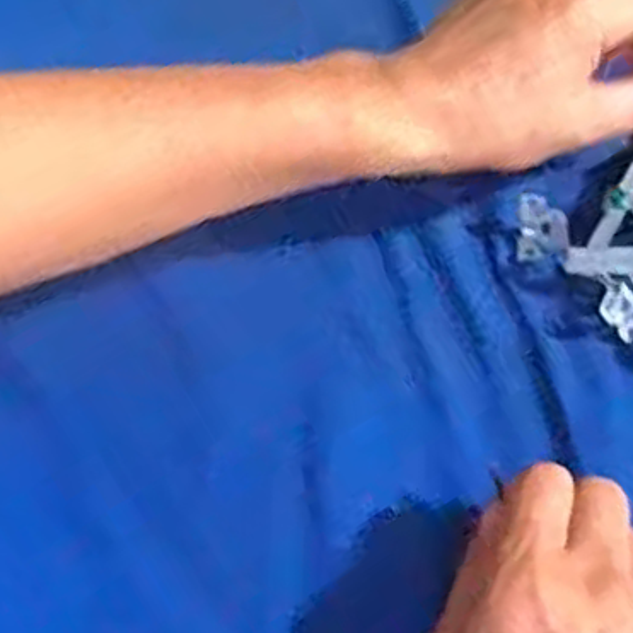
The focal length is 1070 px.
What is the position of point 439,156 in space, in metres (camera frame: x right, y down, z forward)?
(0.048, -0.063, 0.416)

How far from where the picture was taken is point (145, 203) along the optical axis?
1.320ft

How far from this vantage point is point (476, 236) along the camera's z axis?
487 mm

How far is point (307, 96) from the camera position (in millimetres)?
406

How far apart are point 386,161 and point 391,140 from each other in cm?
1.1

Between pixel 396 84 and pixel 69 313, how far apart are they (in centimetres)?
17.8

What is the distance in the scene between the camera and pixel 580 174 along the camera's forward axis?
493 mm

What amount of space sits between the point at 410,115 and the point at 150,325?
0.501 ft

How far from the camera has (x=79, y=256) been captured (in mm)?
412

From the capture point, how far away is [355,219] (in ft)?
1.61

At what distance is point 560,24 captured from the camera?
0.41m

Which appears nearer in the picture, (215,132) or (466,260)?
(215,132)

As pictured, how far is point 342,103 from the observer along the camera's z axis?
407 mm

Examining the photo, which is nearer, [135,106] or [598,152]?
[135,106]

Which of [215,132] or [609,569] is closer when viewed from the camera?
[609,569]

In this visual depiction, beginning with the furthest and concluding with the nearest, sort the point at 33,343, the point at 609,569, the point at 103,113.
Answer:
the point at 33,343, the point at 103,113, the point at 609,569

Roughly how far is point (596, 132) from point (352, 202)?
121 mm

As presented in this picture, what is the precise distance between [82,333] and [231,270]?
68 millimetres

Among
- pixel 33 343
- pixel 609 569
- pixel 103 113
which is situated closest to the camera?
pixel 609 569

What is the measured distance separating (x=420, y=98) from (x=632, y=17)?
3.70 inches

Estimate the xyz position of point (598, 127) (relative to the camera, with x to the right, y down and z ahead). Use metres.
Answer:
(0.115, -0.077, 0.425)

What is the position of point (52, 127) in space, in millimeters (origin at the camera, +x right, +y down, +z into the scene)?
(-90, -66, 379)

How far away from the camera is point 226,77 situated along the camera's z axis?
407mm
